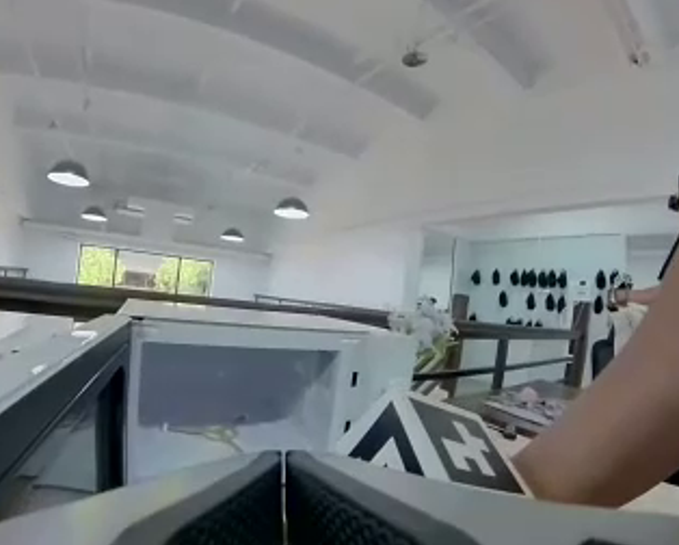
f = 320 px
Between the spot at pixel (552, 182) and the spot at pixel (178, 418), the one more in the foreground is the spot at pixel (178, 418).
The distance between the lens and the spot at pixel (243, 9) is 2.54 metres.
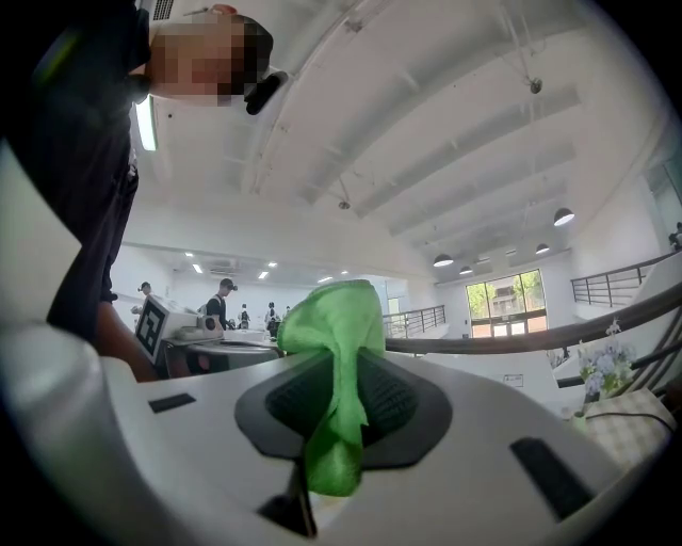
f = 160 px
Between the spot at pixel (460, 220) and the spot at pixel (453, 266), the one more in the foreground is the spot at pixel (460, 220).
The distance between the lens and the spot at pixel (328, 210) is 3.53 metres.
